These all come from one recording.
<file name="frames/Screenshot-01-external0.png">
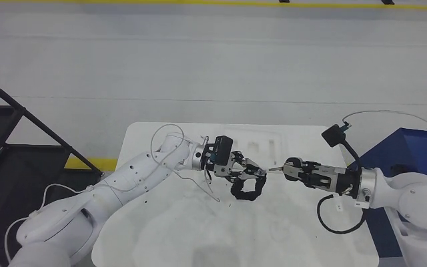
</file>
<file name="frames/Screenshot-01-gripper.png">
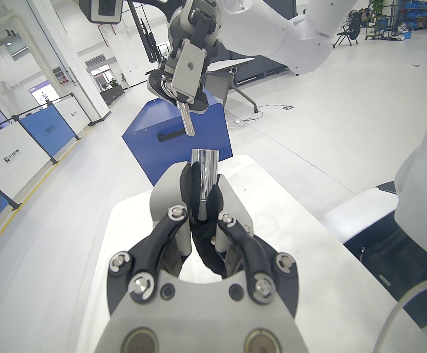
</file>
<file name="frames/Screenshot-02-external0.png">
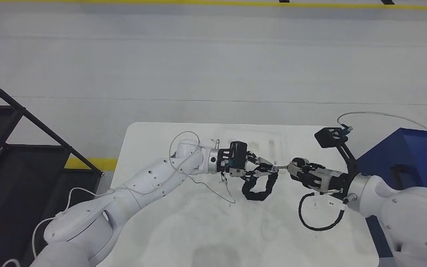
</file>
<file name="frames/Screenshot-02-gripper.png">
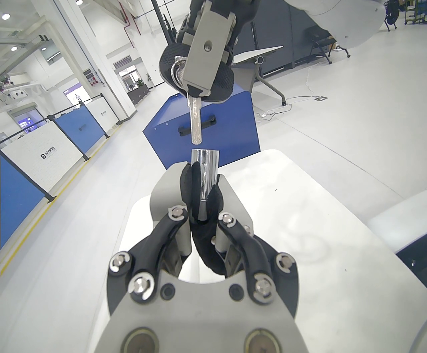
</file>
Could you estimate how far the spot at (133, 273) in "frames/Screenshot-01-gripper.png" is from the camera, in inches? 2.5 in.
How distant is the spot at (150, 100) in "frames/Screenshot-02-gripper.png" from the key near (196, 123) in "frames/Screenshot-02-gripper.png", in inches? 284.8 in.
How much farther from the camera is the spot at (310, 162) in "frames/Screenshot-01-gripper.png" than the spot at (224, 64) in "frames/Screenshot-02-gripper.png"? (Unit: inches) 49.4 in.
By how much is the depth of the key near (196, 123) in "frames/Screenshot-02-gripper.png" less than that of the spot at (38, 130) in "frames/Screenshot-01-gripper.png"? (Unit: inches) 124.4 in.
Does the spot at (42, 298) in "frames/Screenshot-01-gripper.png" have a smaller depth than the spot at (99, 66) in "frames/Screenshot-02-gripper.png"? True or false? True.
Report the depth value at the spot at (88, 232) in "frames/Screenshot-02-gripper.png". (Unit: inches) 64.0 in.
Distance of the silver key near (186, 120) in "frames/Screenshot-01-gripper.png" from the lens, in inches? 5.4 in.
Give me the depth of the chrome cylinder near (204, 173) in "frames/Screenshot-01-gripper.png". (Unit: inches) 4.7 in.
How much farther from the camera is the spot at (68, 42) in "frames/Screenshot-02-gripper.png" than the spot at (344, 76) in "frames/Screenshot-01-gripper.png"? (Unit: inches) 47.3 in.
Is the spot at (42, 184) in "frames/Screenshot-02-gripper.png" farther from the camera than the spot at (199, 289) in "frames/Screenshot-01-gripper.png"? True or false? True.
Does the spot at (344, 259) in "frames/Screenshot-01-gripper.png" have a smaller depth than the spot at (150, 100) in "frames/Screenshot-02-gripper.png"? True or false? True.
